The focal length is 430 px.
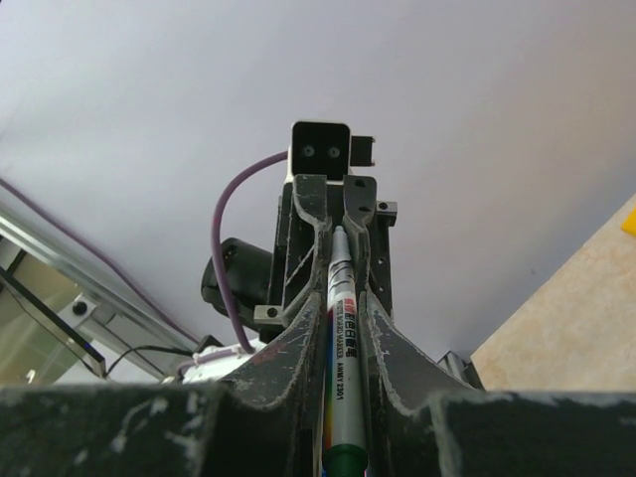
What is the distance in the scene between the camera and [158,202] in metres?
0.76

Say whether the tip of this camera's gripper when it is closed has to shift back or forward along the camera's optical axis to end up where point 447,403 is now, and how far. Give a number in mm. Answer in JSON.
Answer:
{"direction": "back", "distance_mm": 116}

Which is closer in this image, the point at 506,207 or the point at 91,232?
the point at 506,207

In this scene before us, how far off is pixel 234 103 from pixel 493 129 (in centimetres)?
41.8

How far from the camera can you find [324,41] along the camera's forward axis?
65.7 centimetres

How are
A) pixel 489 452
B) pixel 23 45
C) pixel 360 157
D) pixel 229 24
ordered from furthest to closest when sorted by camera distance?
pixel 23 45 > pixel 229 24 > pixel 360 157 > pixel 489 452

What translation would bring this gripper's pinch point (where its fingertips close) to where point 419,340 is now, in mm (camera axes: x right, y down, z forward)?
(183, 171, 647)

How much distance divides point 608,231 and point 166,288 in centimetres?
75.8

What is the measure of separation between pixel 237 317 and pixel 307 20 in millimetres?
497

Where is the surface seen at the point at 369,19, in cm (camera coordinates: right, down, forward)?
(7.8, -33.0, 64.2)

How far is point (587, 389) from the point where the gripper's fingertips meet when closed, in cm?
49.2

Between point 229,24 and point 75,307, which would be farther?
point 75,307

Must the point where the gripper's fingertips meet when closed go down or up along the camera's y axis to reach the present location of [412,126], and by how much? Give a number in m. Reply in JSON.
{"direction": "up", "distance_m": 0.201}

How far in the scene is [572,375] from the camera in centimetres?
51.9

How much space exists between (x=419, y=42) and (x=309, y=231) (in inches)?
20.35

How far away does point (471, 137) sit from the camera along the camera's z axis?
0.68 metres

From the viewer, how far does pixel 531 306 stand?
0.68 metres

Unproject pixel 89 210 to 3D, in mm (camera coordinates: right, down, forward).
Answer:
(-394, -49, 782)

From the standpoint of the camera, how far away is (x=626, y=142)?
651 millimetres

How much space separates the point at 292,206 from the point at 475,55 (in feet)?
1.72

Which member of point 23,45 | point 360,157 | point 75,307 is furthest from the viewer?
point 75,307

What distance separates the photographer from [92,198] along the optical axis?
77.4 centimetres

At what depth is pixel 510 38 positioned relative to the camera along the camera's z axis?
0.63 m

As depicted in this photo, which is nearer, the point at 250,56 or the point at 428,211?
the point at 250,56

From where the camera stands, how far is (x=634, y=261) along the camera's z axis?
54.3cm

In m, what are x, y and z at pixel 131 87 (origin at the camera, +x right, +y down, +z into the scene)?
(-0.294, -0.239, 0.709)

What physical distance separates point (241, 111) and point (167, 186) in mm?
183
